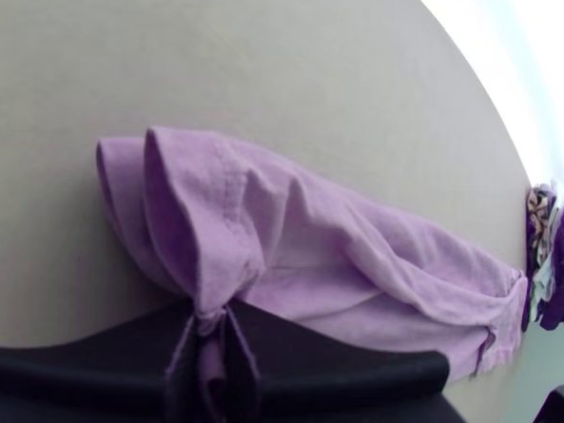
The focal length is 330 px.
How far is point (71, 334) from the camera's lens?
0.098 m

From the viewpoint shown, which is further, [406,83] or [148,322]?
[406,83]

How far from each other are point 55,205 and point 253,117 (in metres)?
0.097

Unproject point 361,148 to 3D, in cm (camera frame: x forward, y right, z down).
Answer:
(20.2, 5.2, -3.9)

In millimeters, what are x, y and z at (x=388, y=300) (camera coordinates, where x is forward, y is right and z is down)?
(190, 67, 53)

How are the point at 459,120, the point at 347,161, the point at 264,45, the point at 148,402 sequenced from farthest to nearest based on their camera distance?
the point at 459,120 → the point at 347,161 → the point at 264,45 → the point at 148,402

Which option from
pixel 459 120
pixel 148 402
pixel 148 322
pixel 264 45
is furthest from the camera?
pixel 459 120

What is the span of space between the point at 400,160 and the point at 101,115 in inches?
7.83

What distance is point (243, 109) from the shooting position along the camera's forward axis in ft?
0.492

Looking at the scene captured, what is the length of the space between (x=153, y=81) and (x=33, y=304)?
103 mm

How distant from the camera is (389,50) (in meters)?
0.241

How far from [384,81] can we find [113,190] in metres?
0.208

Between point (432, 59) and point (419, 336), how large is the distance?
26.9cm

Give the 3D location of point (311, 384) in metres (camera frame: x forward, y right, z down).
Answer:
(0.040, 0.005, 0.023)

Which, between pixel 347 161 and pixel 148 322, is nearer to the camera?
pixel 148 322

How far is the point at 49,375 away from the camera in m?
0.031

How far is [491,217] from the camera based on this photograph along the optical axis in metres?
0.381

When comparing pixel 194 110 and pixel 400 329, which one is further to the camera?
pixel 400 329

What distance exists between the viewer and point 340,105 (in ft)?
0.633

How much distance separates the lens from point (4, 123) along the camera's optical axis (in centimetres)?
8.6

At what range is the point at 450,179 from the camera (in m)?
0.289

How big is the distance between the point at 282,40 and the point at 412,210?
15.1cm

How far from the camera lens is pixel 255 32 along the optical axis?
15.8 cm
